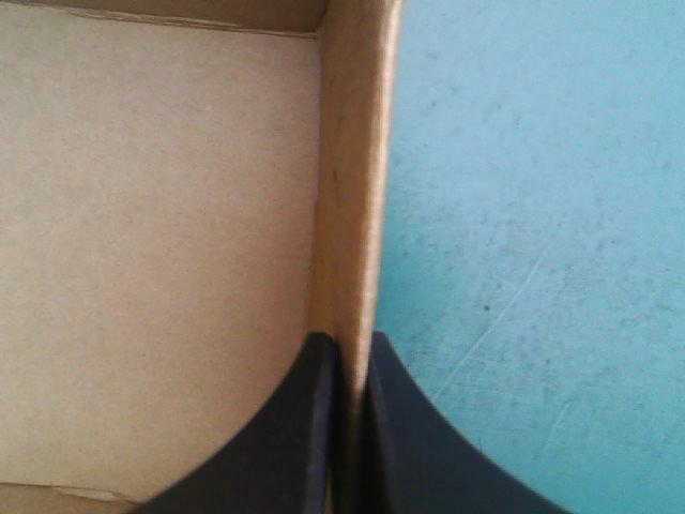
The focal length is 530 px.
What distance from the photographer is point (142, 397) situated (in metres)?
0.191

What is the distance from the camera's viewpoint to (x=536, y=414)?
7.86 inches

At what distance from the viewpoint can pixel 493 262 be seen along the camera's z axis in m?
0.194

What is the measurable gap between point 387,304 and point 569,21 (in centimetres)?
11.8

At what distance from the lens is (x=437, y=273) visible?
0.194 metres

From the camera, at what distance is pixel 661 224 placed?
0.631 feet

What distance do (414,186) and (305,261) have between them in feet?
0.156

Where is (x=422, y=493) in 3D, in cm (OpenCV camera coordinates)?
(1.0, 3.1, 6.3)

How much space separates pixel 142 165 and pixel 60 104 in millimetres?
34

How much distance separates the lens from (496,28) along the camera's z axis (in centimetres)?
18.5

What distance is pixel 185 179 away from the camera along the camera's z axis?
0.183 metres

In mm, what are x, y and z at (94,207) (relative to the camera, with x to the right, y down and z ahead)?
(-85, -9, 185)

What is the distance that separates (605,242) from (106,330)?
18.1 centimetres

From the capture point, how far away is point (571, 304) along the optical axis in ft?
0.641

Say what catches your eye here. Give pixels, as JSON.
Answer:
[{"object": "upright wall", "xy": [349, 213]}]
